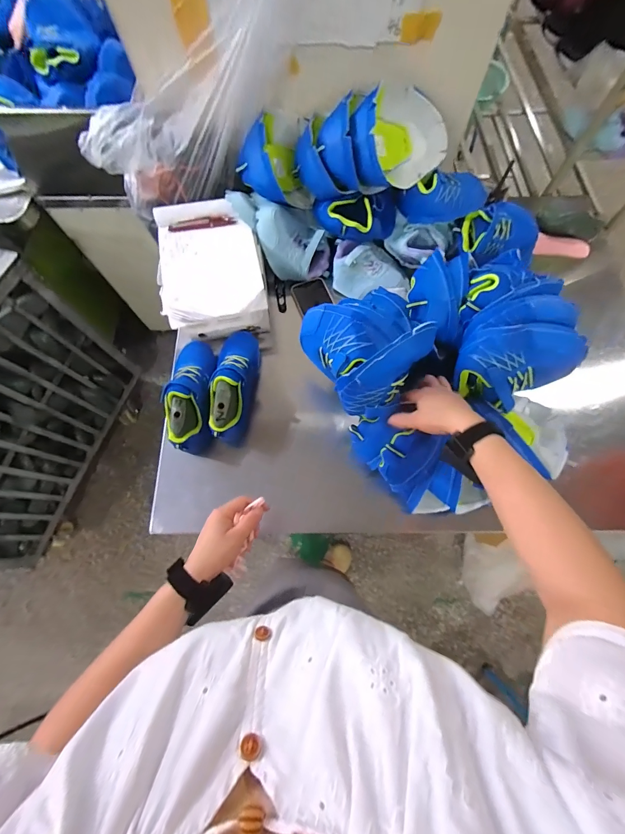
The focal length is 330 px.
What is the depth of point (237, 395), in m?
0.605
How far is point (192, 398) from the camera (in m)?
0.584
